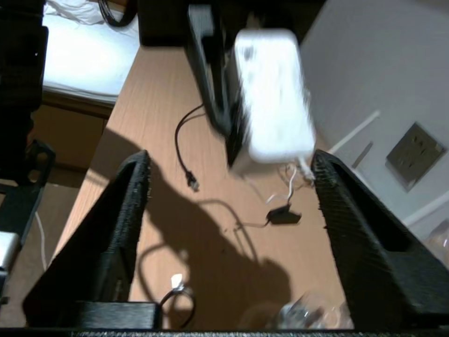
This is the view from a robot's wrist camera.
Question: What's the grasp width for the grey wall socket? [centimetres]
Answer: about 10.4 centimeters

Question: depth from camera for the grey wall socket
[centimetres]
Answer: about 60.3 centimeters

Question: which of the adapter and the black clip does the camera see from farther away
Answer: the black clip

